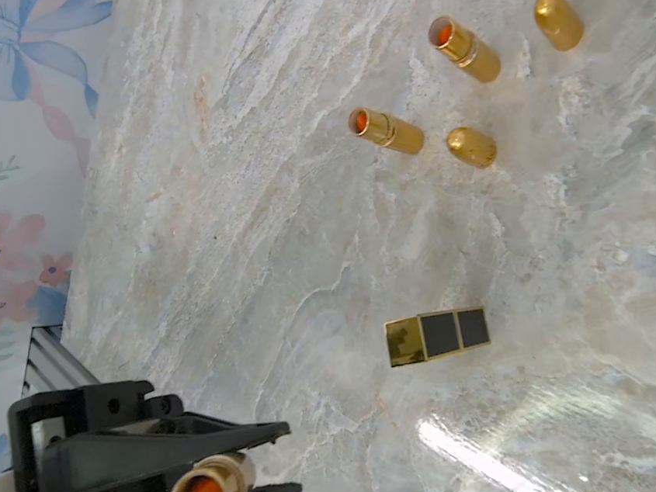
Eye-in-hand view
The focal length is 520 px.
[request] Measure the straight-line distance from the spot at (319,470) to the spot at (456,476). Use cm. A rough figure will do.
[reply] 12 centimeters.
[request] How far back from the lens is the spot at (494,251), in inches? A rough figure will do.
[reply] 12 inches.
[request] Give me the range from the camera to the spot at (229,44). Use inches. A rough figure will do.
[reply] 19 inches.
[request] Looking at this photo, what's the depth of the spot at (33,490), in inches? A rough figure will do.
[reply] 9 inches.
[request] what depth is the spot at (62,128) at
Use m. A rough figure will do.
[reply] 0.70 meters.
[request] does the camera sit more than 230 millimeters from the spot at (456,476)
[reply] Yes.
